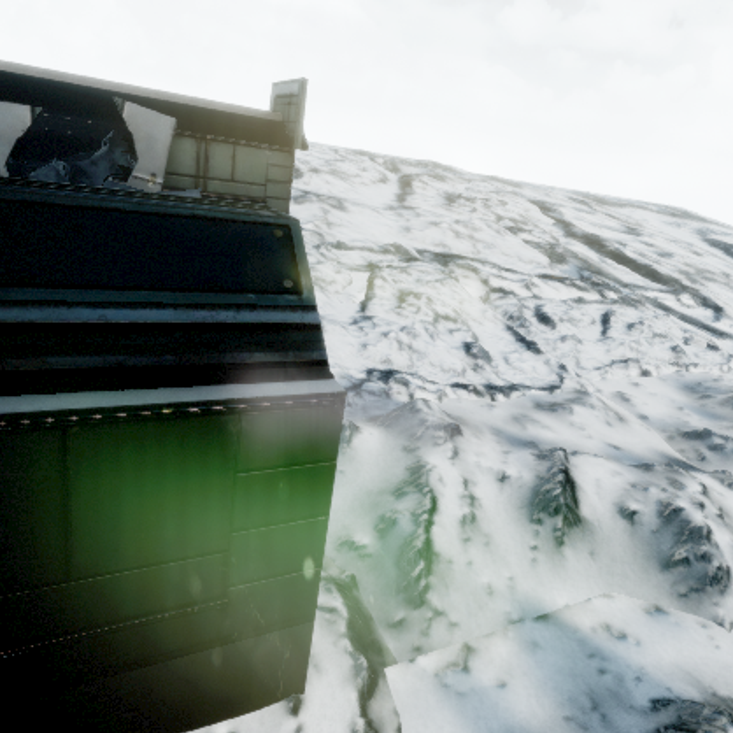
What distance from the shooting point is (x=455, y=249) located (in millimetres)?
18878

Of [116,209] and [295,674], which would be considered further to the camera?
[295,674]

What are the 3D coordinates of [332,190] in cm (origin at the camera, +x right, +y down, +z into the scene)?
(-138, -722, 2267)

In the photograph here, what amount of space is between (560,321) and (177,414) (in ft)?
42.7

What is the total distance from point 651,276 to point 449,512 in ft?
61.9

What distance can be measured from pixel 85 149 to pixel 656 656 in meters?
18.2

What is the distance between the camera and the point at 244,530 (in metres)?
3.71

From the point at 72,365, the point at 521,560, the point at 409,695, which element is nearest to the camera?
the point at 72,365

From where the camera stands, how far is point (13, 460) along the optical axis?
291cm

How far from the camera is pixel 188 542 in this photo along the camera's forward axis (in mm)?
3553

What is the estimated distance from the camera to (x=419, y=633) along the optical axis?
5681 mm

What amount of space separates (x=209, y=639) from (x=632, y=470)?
6.76 meters

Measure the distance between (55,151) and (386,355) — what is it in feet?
40.7

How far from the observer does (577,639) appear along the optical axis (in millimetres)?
5910

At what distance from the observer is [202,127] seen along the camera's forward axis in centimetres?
1447

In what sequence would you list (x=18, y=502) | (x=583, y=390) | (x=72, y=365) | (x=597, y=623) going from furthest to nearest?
(x=583, y=390), (x=597, y=623), (x=72, y=365), (x=18, y=502)

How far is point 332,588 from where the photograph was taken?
527cm

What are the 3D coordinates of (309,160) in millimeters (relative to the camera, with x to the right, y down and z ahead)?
(-2711, -9913, 26603)

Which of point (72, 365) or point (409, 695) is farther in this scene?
point (409, 695)

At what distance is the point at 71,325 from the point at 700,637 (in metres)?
6.86

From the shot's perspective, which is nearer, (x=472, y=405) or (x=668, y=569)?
(x=668, y=569)

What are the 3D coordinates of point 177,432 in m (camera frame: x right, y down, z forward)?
(-1.07, 0.37, 3.25)

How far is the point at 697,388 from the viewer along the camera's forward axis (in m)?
12.6
